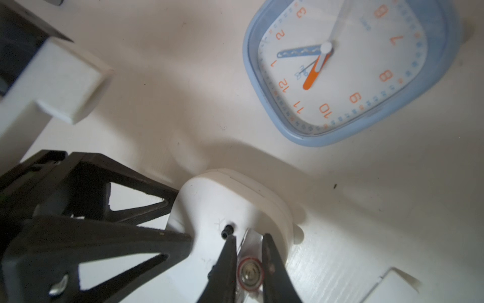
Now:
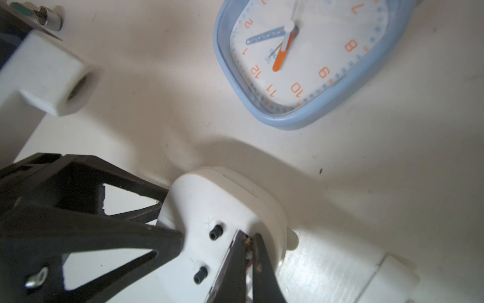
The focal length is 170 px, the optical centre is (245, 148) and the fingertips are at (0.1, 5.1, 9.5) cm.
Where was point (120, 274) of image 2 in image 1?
[133, 276]
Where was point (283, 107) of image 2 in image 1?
[309, 126]
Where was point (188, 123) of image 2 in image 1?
[201, 125]
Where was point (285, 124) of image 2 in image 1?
[311, 144]
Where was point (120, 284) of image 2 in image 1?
[134, 285]
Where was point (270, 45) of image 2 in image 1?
[302, 62]
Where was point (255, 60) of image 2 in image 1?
[284, 74]
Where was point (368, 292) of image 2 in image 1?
[369, 300]
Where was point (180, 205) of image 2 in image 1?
[189, 208]
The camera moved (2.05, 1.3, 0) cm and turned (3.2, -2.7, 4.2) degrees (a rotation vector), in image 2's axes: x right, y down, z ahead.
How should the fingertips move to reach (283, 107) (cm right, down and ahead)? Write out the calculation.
Match in image 1: (309, 126)
Lens distortion: small
With the camera's turn undone = (309, 126) rotated by (-3.2, 2.7, -4.2) degrees = (316, 130)
Parallax in x = 316 - 283 = 33 px
Pixels from centre = 316 - 245 = 71 px
Depth = (focal length * move right - pixels from centre * move ahead) / parallax = (170 * 2.05 - 71 * 0) / 33 = (348.5 - 0) / 33 = 348.5 / 33 = 10.6 cm
Right of the camera ~ 2.3 cm
Down from the camera ~ -2.3 cm
From the fingertips = (right, down, depth) - fingertips = (2.3, -2.3, 10.6) - (0.1, 5.1, 9.5) = (2.2, -7.4, 1.1) cm
Between the fingers? no
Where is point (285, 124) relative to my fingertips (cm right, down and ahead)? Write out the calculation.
Match in image 1: (311, 144)
Lens distortion: small
With the camera's turn undone = (311, 144) rotated by (-3.2, 2.7, -4.2) degrees = (320, 148)
Parallax in x = 320 - 285 = 35 px
Pixels from centre = 320 - 245 = 75 px
Depth = (focal length * move right - pixels from centre * move ahead) / parallax = (170 * 2.05 - 75 * 0) / 35 = (348.5 - 0) / 35 = 348.5 / 35 = 10.0 cm
Right of the camera = (x - centre x) * depth / focal length = (285 - 245) * 10.0 / 170 = 2.4 cm
Down from the camera = (y - centre y) * depth / focal length = (124 - 148) * 10.0 / 170 = -1.4 cm
From the fingertips = (right, down, depth) - fingertips = (2.4, -1.4, 10.0) - (0.1, 5.1, 9.5) = (2.3, -6.5, 0.5) cm
Between the fingers? no
